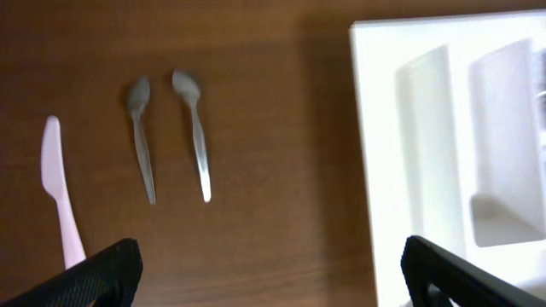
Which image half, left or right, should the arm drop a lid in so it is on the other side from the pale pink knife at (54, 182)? Right.
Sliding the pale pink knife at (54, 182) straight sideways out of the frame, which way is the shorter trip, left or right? Left.
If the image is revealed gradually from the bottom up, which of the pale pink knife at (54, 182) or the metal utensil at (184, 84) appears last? The metal utensil.
